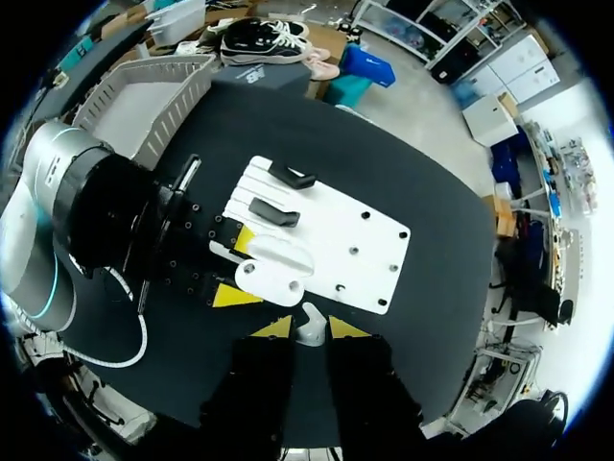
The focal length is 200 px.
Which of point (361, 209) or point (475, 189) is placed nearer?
point (361, 209)

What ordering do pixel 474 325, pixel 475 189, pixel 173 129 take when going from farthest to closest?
pixel 475 189, pixel 474 325, pixel 173 129

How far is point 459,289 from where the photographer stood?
0.369 meters

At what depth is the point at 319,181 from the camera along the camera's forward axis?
0.316 meters

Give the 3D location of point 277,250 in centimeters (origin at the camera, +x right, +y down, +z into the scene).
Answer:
(-2.2, 0.6, 13.1)

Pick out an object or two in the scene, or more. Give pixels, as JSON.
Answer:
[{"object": "small white earbud", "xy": [310, 316]}]

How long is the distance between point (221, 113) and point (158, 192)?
0.270m

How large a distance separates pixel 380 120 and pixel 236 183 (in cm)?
147.0

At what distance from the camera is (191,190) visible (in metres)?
0.269

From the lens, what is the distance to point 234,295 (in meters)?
0.135

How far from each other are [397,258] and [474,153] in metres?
2.392

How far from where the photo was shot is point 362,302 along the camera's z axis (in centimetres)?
30.5

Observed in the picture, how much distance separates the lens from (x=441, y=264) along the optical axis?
1.180 ft

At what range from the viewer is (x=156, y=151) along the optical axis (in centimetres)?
23.9

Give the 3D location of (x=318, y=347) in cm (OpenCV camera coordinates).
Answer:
(1.2, 16.7, 28.9)

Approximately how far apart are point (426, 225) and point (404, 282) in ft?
0.415

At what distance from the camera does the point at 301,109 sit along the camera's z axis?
12.80 inches

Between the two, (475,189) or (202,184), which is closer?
(202,184)
